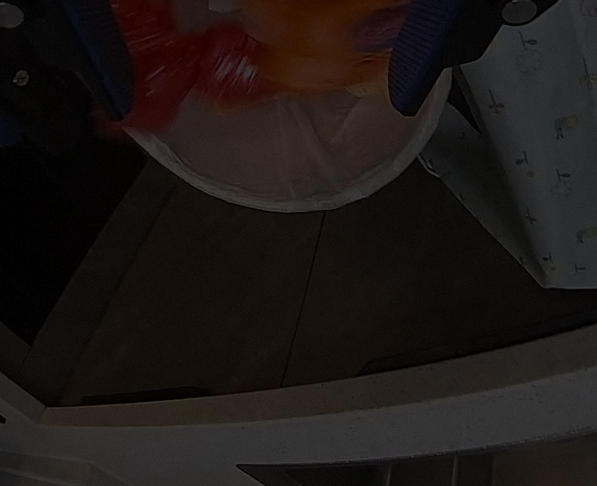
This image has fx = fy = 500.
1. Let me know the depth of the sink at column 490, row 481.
The depth is 73.8 centimeters.
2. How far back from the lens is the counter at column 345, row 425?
The counter at column 345, row 425 sits about 45.1 centimeters away.
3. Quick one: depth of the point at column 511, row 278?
Roughly 45.4 centimeters from the viewpoint.
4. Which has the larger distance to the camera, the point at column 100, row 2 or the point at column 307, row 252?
Looks like the point at column 307, row 252.
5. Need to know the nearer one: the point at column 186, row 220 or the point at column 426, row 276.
It's the point at column 426, row 276.
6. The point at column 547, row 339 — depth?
Its depth is about 36.8 centimeters.
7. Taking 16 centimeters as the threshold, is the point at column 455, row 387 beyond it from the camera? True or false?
true
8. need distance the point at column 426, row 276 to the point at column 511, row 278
About 10.2 centimeters.
